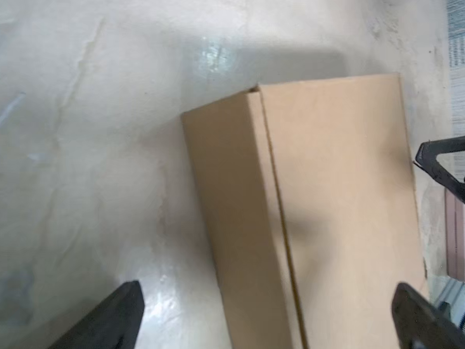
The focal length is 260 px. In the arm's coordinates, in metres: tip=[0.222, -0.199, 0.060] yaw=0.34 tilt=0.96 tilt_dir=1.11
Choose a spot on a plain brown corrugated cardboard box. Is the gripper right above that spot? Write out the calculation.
Plain brown corrugated cardboard box: at (299, 153)
Where the gripper would land: (200, 270)
Offset right in the image ≈ 0.008 m
Offset up in the image ≈ 0.048 m
Image right, in the arm's axes = (cos(yaw), sin(yaw)) = (cos(0.34), sin(0.34)) = (0.943, 0.333)
Image up, in the arm's axes = (-sin(yaw), cos(yaw)) = (-0.333, 0.943)
Move = offset right · image right + offset up · image up = 0.008 · (0.943, 0.333) + 0.048 · (-0.333, 0.943) = (-0.008, 0.048) m
Target = tip + move = (0.222, -0.199) + (-0.008, 0.048) = (0.214, -0.151) m
Length of the move = √((-0.008)² + 0.048²) = 0.049 m
Lined up (within 0.02 m)? 0.049 ≥ 0.02, so no
